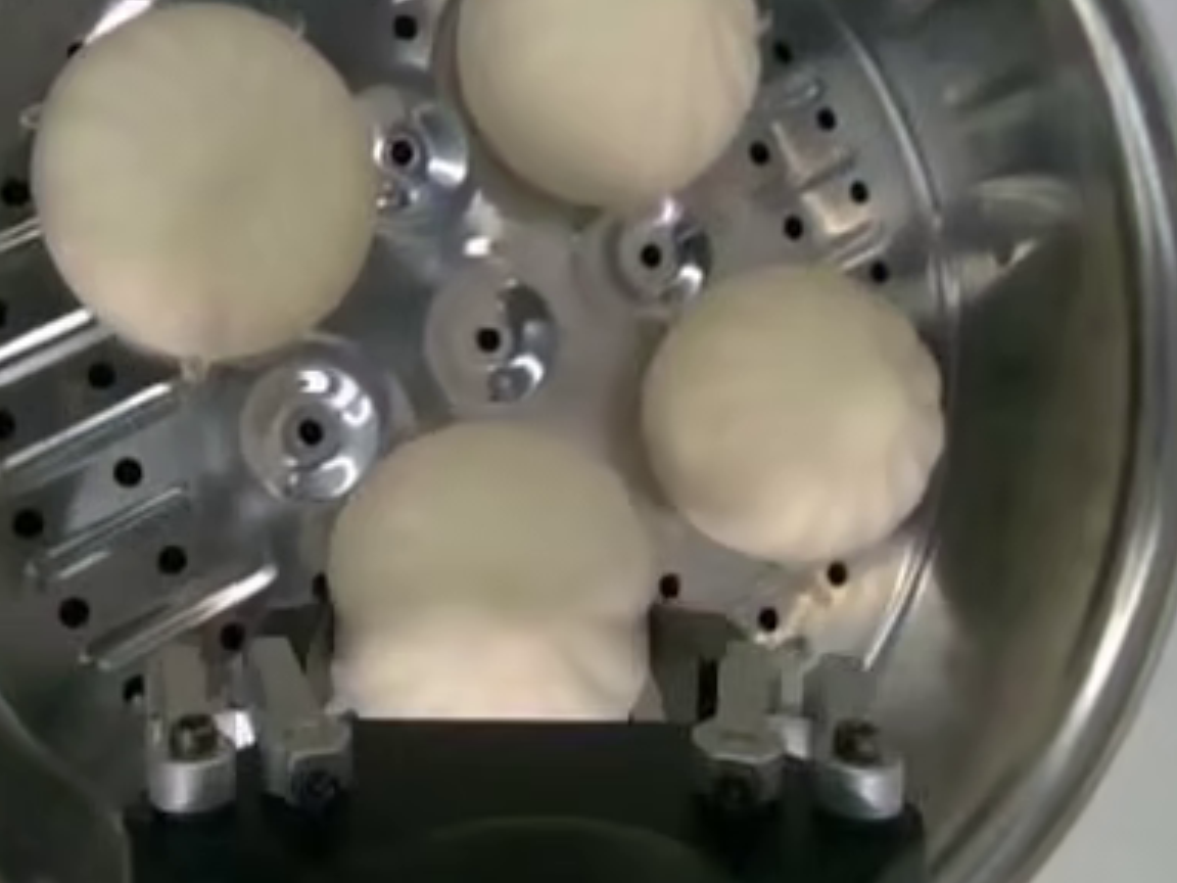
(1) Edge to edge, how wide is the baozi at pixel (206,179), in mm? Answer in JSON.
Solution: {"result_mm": 72}
